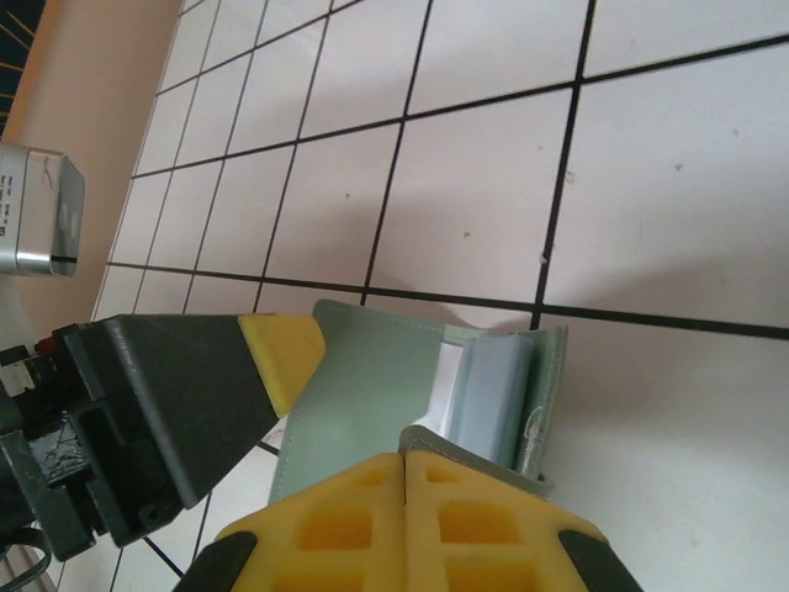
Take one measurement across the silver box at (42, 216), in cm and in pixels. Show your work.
True size ≈ 4.1 cm
Edges: (42, 149), (42, 274)
Apparent size = 274 - 149 = 125 px
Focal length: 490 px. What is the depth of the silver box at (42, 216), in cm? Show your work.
Depth = focal length * true size / apparent size = 490 * 4.1 / 125 = 16.1 cm
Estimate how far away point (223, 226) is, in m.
0.38
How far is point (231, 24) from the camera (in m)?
0.46
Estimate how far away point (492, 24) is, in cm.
24.8
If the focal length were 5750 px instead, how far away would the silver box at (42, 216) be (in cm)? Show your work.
Depth = focal length * true size / apparent size = 5750 * 4.1 / 125 = 188.6 cm
